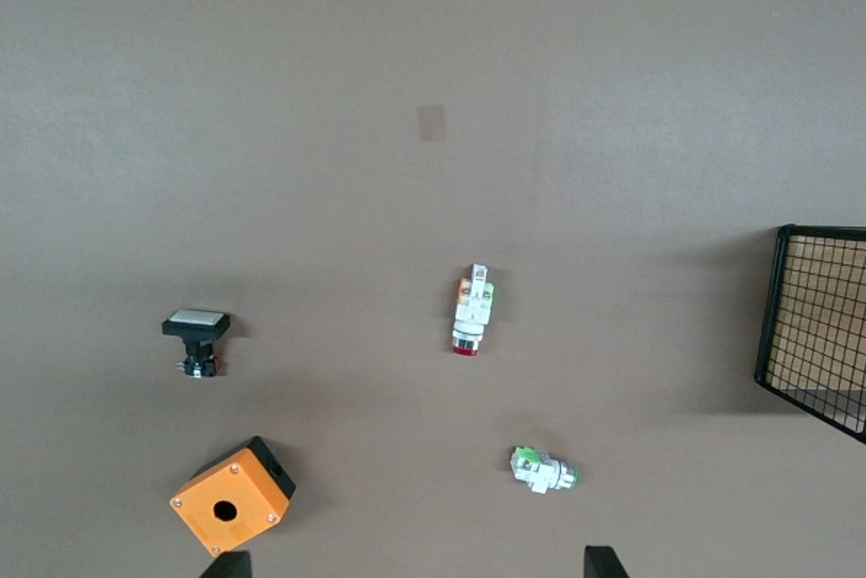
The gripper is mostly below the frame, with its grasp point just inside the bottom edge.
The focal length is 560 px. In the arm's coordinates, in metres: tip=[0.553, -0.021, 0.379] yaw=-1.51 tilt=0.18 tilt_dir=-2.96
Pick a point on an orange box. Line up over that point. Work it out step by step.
Orange box: at (238, 495)
Going straight down, the gripper lands at: (437, 308)
Error right in the image ≈ -0.185 m
Error up in the image ≈ -0.155 m
Image right, in the arm's axes = (cos(yaw), sin(yaw)) = (cos(-1.51), sin(-1.51)) = (0.061, -0.998)
Image up, in the arm's axes = (-sin(yaw), cos(yaw)) = (0.998, 0.061)
Move = error right · image right + error up · image up = -0.185 · (0.061, -0.998) + (-0.155) · (0.998, 0.061) = (-0.166, 0.175) m
New position = tip + move = (0.553, -0.021) + (-0.166, 0.175) = (0.387, 0.154) m
Length of the move = √((-0.166)² + 0.175²) = 0.241 m
Lined up to begin with (within 0.02 m)? 0.241 ≥ 0.02, so no
